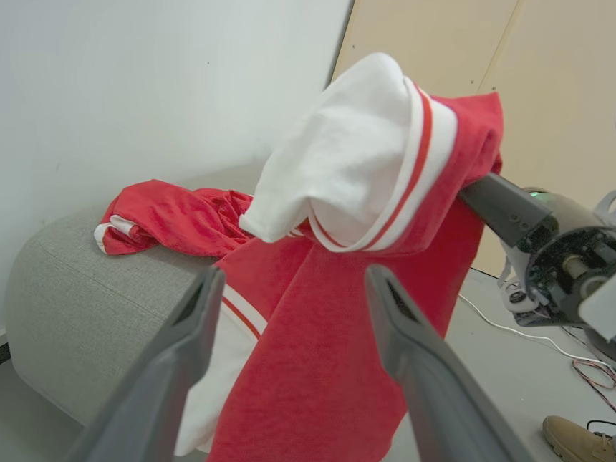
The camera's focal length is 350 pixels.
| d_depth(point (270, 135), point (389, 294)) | 1.22 meters |
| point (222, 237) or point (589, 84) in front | point (222, 237) |
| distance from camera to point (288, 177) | 0.16 meters |
